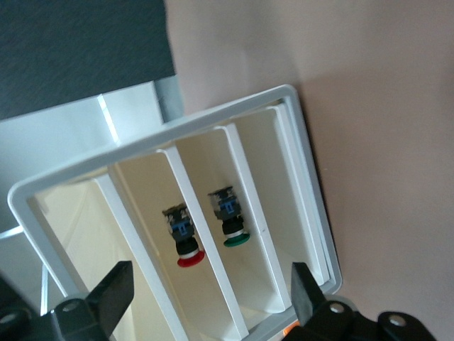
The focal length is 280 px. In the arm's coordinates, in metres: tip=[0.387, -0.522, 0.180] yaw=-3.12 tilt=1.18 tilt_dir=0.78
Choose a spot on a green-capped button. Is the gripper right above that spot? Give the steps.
Green-capped button: at (231, 222)
Spot straight below the gripper: (408, 166)
Gap right in the image: about -0.119 m
Gap up in the image: about -0.150 m
Image right, in the arm's axes = (cos(yaw), sin(yaw)) = (cos(-3.12), sin(-3.12)) = (-1.000, -0.022)
Image up, in the arm's axes = (-sin(yaw), cos(yaw)) = (0.022, -1.000)
Move = gap right * image right + gap up * image up = -0.119 * (-1.000, -0.022) + (-0.150) * (0.022, -1.000) = (0.116, 0.153) m
New position = tip + move = (0.387, -0.522) + (0.116, 0.153) = (0.503, -0.369) m
Length of the move = sqrt(0.116^2 + 0.153^2) = 0.192 m
Lined up (within 0.02 m)? 0.192 >= 0.02, so no
